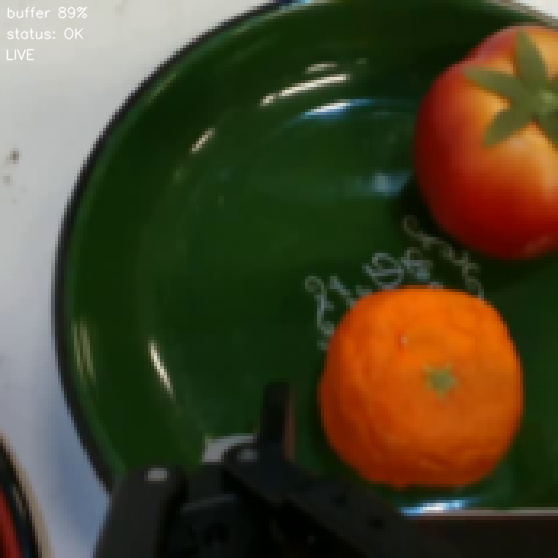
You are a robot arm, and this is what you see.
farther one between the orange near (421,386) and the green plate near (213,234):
The green plate.
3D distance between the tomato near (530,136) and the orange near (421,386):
8.1cm.
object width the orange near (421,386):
6.0cm.
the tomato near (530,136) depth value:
20.9cm.
